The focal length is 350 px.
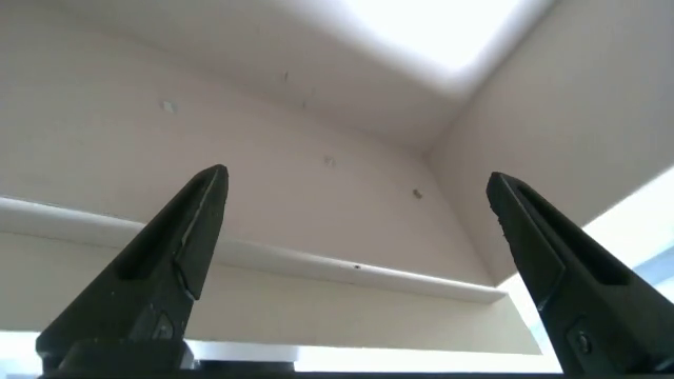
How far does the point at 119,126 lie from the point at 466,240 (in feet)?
0.71

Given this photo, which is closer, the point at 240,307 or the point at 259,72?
the point at 240,307

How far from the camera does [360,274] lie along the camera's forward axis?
178 millimetres

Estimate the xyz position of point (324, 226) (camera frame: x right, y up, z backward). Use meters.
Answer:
(-0.005, -0.020, -0.182)

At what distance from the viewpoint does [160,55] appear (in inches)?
8.43

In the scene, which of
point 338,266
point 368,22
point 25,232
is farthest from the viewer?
point 368,22

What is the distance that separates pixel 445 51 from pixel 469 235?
0.14m

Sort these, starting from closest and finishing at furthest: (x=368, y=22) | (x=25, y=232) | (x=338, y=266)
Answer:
(x=25, y=232) → (x=338, y=266) → (x=368, y=22)

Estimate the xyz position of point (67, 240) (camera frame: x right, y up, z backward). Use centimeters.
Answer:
(-10.0, -1.9, -12.8)

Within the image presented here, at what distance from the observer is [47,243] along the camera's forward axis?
4.88 inches

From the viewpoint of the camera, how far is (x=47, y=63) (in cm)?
16.2

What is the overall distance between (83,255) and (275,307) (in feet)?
0.25

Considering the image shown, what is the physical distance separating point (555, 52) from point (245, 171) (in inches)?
8.08

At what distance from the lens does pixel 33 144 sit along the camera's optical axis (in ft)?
0.43

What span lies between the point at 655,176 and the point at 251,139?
204 mm

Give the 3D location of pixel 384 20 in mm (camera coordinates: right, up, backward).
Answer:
(34, 117, -237)

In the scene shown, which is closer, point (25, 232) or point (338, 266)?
point (25, 232)

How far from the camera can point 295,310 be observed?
0.511 feet

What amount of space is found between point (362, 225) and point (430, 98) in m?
0.14

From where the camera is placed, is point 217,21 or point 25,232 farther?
point 217,21

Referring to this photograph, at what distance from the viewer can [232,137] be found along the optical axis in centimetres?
19.5

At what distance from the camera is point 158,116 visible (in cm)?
17.7

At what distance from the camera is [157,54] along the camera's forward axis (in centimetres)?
21.3
